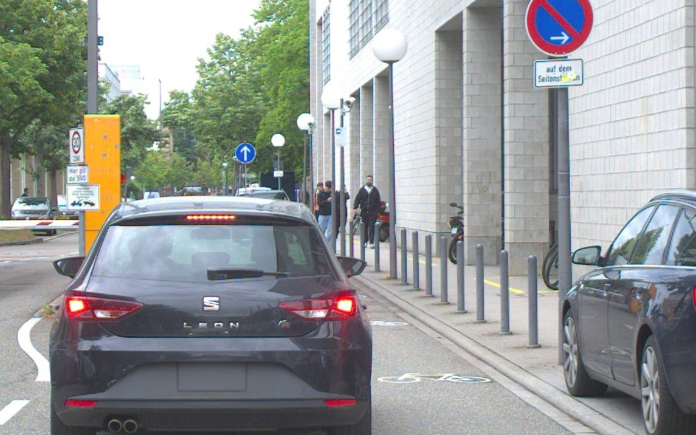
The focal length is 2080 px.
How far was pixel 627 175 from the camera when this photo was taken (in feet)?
81.5

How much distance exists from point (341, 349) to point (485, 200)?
28.2m

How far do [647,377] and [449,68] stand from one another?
32412mm

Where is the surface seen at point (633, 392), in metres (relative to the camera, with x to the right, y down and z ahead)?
(1.82, 1.11, 13.37)

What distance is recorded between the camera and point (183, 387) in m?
10.3

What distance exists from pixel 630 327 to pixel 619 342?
49 centimetres

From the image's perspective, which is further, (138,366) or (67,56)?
(67,56)

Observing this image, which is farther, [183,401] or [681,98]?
[681,98]

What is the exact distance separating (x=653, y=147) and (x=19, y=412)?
11041mm

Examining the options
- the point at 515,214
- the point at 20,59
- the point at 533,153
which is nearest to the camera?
the point at 533,153

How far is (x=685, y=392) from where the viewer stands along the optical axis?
37.6ft

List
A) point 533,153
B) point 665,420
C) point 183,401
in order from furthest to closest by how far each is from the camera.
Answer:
point 533,153 > point 665,420 > point 183,401

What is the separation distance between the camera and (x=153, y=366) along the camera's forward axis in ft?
33.8

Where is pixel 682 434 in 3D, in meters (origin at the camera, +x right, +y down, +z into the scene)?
(1.85, 1.19, 11.60)

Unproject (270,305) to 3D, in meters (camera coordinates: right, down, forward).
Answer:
(-0.39, 0.44, 10.41)

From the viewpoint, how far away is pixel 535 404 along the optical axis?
15.0m

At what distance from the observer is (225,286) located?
10510 millimetres

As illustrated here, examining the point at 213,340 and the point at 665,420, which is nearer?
the point at 213,340

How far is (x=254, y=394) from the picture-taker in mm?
10351

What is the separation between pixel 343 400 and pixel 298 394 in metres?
0.24

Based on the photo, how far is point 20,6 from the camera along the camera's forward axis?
66.9 m

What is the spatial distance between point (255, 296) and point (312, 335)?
34 cm

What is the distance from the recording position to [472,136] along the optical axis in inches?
1731
